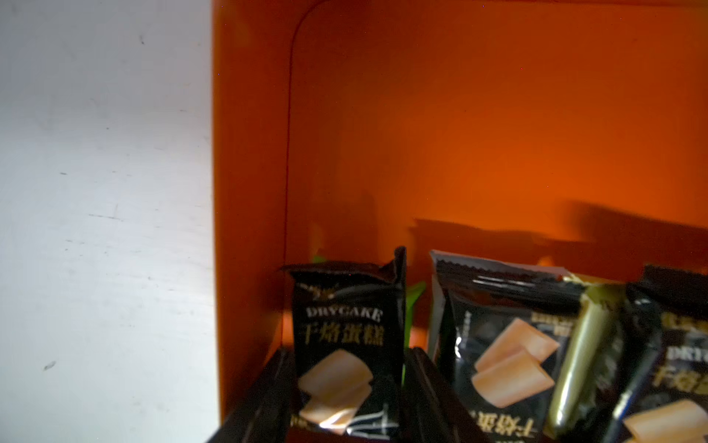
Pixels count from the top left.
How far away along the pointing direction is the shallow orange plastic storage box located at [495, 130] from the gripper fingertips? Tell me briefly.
5 centimetres.
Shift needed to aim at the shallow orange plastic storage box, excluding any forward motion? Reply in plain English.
Needs 6 centimetres to the right and 7 centimetres up to point at the shallow orange plastic storage box.
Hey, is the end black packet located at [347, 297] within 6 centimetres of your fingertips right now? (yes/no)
yes
